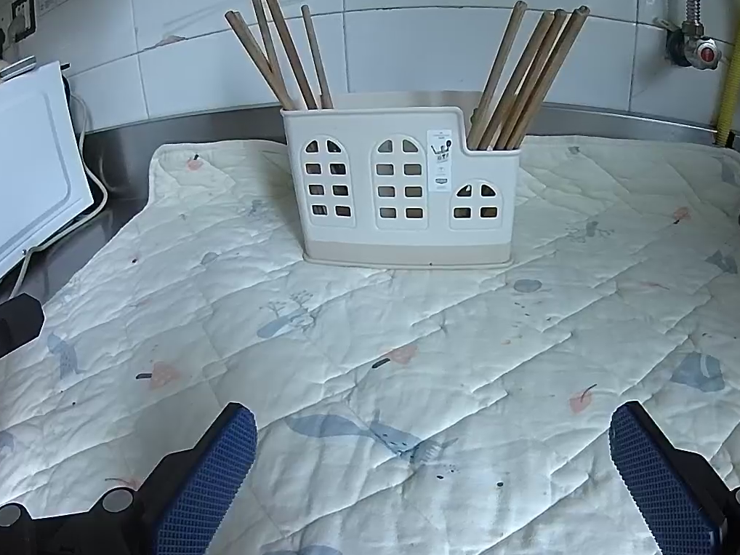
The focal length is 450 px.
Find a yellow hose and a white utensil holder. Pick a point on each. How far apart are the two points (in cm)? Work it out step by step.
Yellow hose: pixel (736, 58), depth ≈ 37.7 cm
White utensil holder: pixel (380, 193), depth ≈ 36.1 cm
Gap in the image plane ≈ 43.3 cm
Depth gap = 37.7 − 36.1 = 1.6 cm
Total distance = √(gap in the image plane² + depth gap²) = √(43.3² + 1.6²) = 43.3 cm
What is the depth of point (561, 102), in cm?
47.0
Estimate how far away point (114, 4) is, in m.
0.443
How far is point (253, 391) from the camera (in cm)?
27.6
